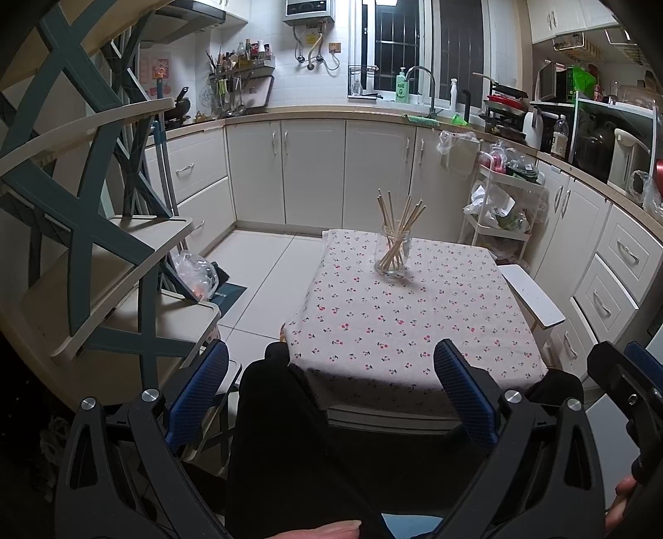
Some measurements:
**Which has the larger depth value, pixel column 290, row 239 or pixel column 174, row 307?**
pixel column 290, row 239

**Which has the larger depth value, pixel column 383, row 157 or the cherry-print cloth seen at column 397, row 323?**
pixel column 383, row 157

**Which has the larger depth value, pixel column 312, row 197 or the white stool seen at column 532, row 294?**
pixel column 312, row 197

